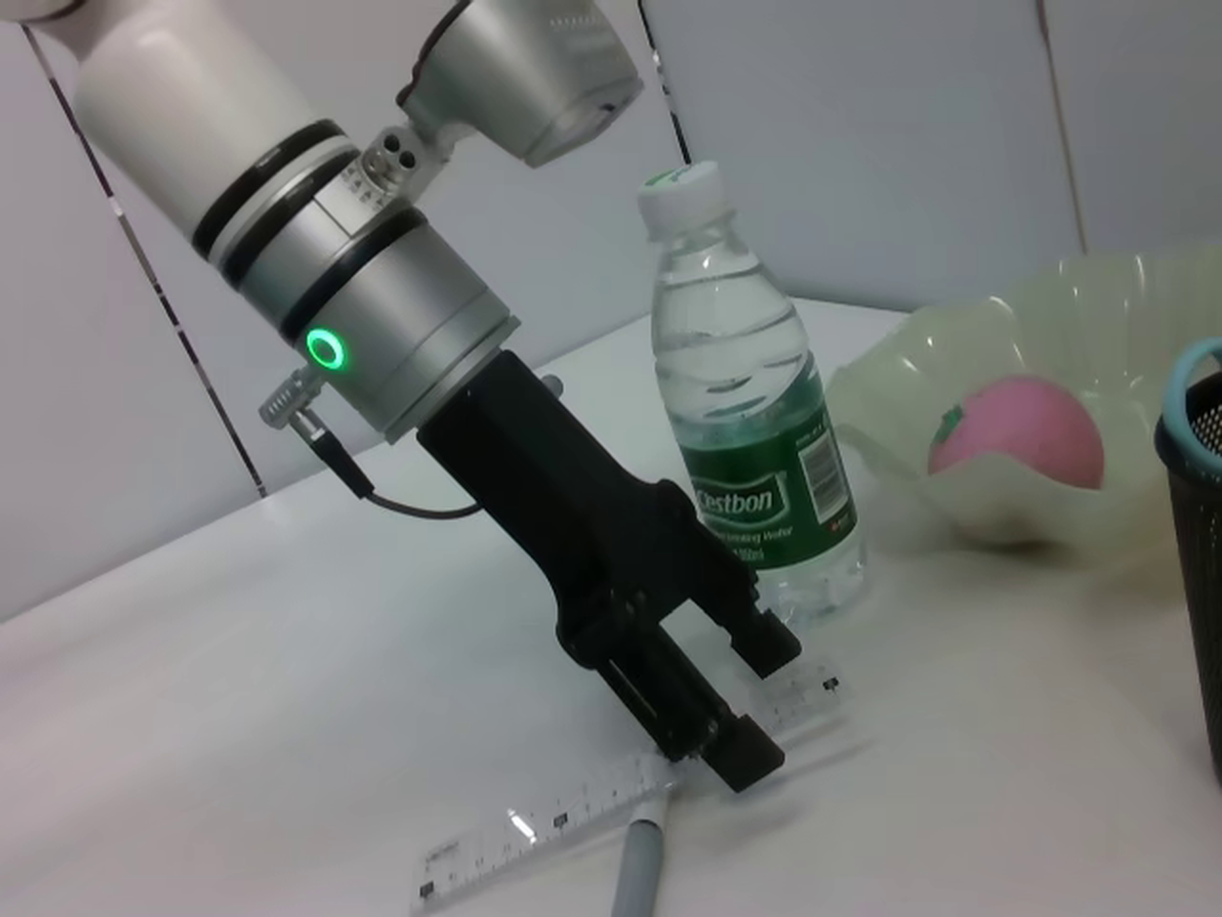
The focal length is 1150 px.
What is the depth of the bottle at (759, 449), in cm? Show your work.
Physical size ~ 17.9 cm
Endpoints: (674, 172), (812, 617)
Apparent size = sqrt((812 - 674)**2 + (617 - 172)**2) = 466 px
Depth = focal length * physical size / apparent size = 1150 * 17.9 / 466 = 44.2 cm
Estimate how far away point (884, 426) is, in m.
0.52
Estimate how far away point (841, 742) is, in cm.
38.7
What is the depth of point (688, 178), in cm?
40.3
